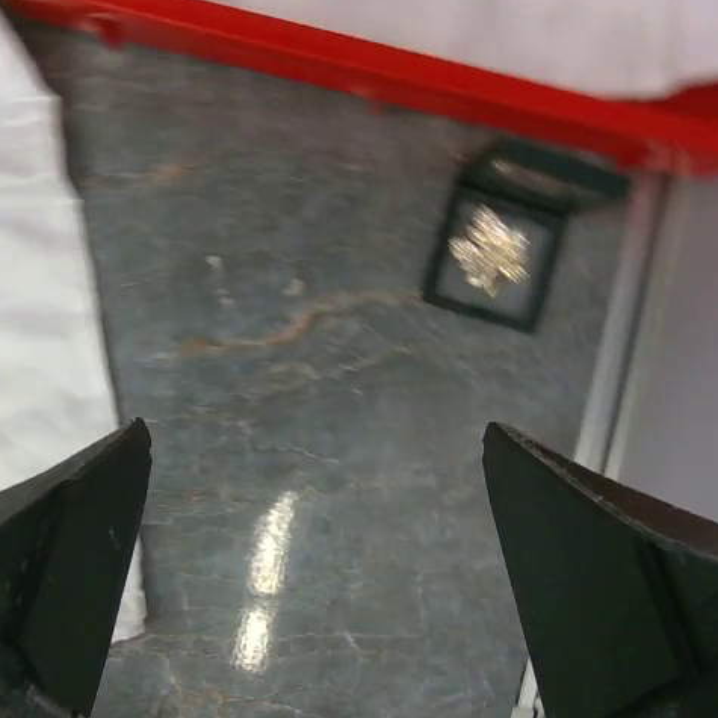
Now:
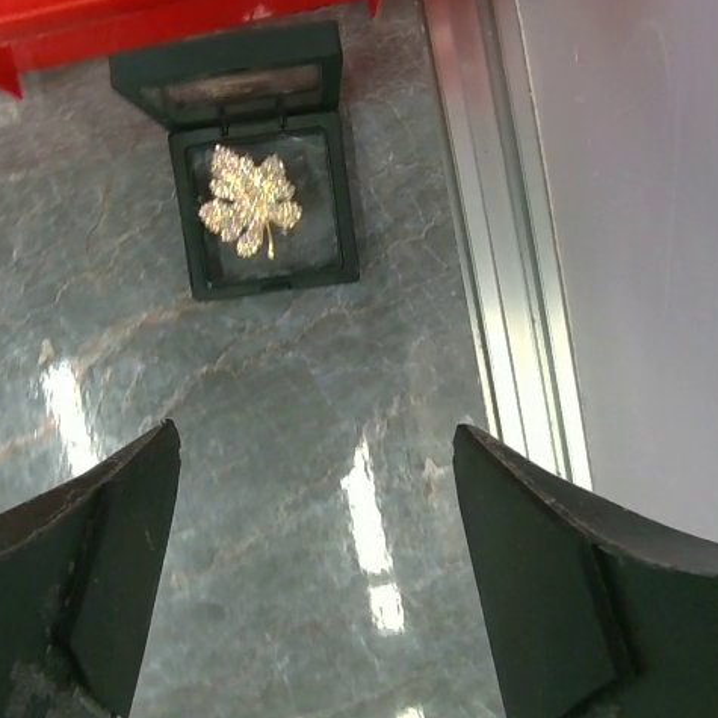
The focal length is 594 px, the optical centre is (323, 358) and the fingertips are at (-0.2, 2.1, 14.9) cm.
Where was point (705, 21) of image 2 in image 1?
out of view
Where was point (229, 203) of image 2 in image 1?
[475, 246]
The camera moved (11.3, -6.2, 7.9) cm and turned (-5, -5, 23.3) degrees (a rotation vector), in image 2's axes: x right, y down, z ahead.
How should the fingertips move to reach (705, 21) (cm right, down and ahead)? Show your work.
In image 1: out of view, so can't triangulate
Depth ≈ 15.6 cm
Right of the camera ≈ 10.2 cm
Down from the camera ≈ -9.0 cm
From the fingertips = (right, down, depth) - fingertips = (10.2, -9.0, 15.6) - (-0.2, 2.1, 14.9) = (10.4, -11.1, 0.7) cm
Between the fingers? no
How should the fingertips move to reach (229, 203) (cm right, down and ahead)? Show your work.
In image 1: (475, 246)
Lens distortion: small
Without the rotation = (475, 246) rotated by (5, 5, -23.3) degrees = (464, 125)
Disparity in x = 464 - 229 = 235 px
Pixels from centre = 464 - 323 = 141 px
Depth = (focal length * move right - pixels from centre * move ahead) / disparity = (594 * 11.3 - 141 * 7.9) / 235 = (6712.2 - 1113.9) / 235 = 5598.3 / 235 = 23.8 cm
Right of the camera = (x - centre x) * depth / focal length = (229 - 323) * 23.8 / 594 = -3.8 cm
Down from the camera = (y - centre y) * depth / focal length = (203 - 358) * 23.8 / 594 = -6.2 cm
From the fingertips = (right, down, depth) - fingertips = (-3.8, -6.2, 23.8) - (-0.2, 2.1, 14.9) = (-3.6, -8.3, 8.9) cm
Between the fingers? no
